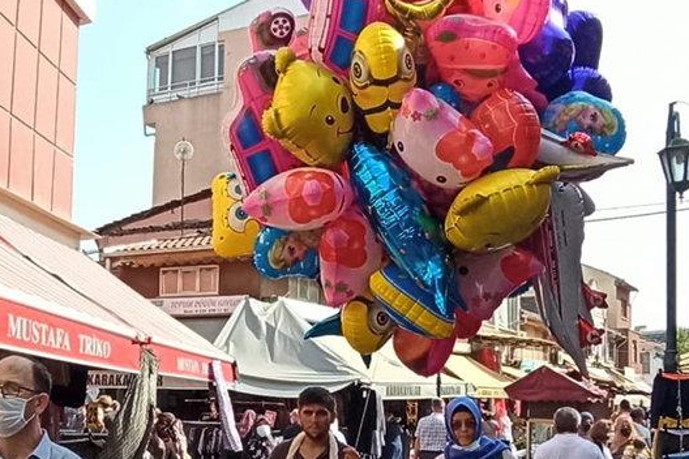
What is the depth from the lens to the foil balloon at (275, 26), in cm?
591.0
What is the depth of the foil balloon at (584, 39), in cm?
566.8
